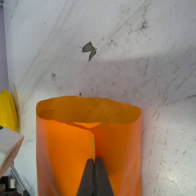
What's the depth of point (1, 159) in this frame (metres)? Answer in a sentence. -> From the lens, point (1, 159) is about 0.089 m away.
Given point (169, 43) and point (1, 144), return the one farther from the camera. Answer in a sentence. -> For point (169, 43) versus point (1, 144), the deeper object is point (169, 43).
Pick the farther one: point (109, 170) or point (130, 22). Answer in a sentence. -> Checking point (109, 170) against point (130, 22), the farther from the camera turns out to be point (130, 22).
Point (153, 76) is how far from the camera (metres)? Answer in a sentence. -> By my estimate, point (153, 76) is 0.137 m from the camera.
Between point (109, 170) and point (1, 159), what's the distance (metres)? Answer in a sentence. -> A straight line from point (109, 170) to point (1, 159) would be 0.083 m long.
